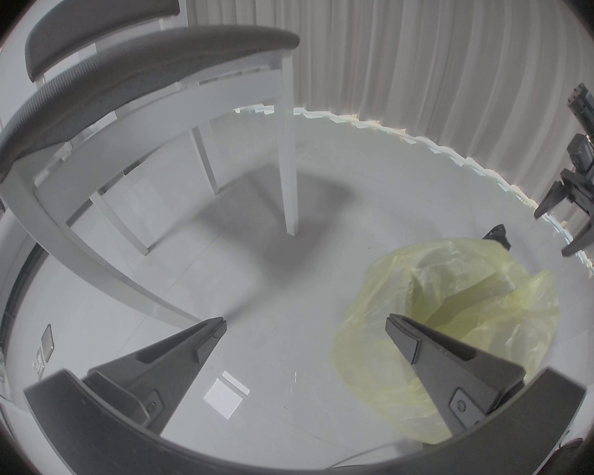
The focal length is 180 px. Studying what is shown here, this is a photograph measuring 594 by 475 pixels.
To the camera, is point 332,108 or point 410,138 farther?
point 332,108

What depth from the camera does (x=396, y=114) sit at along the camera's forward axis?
2.968 ft

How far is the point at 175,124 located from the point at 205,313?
387 mm

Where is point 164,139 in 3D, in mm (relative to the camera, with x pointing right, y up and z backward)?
(-124, 90, -125)

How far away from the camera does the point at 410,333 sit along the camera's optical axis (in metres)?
0.064

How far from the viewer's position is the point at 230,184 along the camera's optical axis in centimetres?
66.1

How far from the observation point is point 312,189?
0.623m

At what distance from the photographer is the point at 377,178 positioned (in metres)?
0.666

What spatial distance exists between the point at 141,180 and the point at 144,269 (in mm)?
666

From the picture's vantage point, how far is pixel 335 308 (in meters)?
0.376

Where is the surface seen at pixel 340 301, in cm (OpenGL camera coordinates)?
(10.0, -14.7, -38.4)

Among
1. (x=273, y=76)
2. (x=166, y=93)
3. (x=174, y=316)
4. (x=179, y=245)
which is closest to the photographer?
(x=166, y=93)

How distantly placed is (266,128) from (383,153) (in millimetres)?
757

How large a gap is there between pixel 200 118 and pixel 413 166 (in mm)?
934

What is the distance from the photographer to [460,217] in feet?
1.749

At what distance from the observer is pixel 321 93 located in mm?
1074

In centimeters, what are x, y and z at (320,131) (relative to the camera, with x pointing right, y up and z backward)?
(14.7, 66.5, -98.6)

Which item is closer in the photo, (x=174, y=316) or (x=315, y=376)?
(x=174, y=316)

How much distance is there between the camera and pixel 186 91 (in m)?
0.115

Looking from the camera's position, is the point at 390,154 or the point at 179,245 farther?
the point at 390,154

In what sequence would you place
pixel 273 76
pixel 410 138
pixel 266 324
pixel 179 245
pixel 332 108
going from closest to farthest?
pixel 273 76
pixel 266 324
pixel 179 245
pixel 410 138
pixel 332 108

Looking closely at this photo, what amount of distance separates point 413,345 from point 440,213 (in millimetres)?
706

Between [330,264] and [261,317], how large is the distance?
0.209 metres
